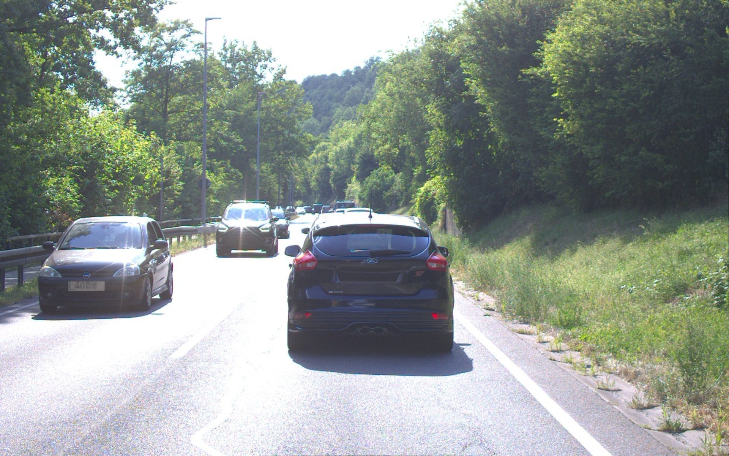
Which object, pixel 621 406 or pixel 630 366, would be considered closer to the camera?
pixel 621 406

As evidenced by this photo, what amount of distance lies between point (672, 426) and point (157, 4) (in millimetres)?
30438

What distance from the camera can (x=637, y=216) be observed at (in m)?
28.5

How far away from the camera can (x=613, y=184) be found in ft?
108

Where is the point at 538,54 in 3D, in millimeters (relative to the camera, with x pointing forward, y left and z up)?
(34267, -4651, 4407)

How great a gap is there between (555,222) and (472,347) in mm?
21933

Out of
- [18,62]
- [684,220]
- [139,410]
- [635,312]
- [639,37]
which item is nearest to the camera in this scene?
[139,410]

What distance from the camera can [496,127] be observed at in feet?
144

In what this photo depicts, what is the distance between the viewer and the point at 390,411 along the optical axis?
385 inches

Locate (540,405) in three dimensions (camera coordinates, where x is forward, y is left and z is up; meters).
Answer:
(10.32, -1.41, -1.43)

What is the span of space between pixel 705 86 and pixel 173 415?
17425 mm

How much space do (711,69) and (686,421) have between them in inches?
648

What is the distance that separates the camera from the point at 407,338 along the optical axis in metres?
13.4

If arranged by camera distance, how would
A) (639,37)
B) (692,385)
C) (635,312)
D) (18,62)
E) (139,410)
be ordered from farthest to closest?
(18,62)
(639,37)
(635,312)
(692,385)
(139,410)

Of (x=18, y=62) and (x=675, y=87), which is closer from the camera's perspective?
(x=675, y=87)

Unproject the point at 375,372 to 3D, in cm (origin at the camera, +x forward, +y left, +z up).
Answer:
(1200, -12, -137)

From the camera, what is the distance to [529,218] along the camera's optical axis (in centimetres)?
4073

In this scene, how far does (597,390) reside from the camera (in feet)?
36.3

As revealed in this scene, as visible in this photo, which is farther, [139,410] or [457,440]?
[139,410]

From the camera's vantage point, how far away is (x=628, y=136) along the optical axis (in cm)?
2848

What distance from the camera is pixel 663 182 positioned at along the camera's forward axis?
91.3 feet

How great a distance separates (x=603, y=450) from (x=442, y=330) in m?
4.86

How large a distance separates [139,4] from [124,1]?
259 centimetres
